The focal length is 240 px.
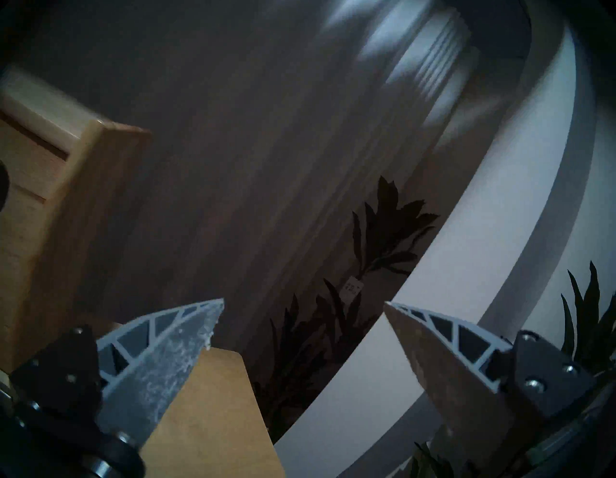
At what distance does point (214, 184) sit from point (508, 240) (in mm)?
1010

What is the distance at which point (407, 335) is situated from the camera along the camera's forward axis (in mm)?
87

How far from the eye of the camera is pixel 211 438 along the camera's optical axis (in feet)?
1.181

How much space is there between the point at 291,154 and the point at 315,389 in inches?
45.98

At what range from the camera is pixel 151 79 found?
0.738 m

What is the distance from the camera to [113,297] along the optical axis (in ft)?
2.994

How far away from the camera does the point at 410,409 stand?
48.2 cm

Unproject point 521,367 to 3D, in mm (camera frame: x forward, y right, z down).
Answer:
(45, 53, 32)

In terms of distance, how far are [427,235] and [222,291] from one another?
43.39 inches

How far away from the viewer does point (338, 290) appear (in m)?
1.427

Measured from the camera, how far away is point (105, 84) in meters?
0.666

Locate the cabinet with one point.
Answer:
[67,200]

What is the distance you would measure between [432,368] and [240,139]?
1034 mm

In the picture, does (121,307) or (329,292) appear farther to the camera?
(329,292)

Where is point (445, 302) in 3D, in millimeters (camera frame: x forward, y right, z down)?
(541, 346, 160)

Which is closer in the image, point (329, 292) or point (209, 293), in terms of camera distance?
point (209, 293)

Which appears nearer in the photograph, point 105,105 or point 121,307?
point 105,105

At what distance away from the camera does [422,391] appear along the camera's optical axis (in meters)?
0.474
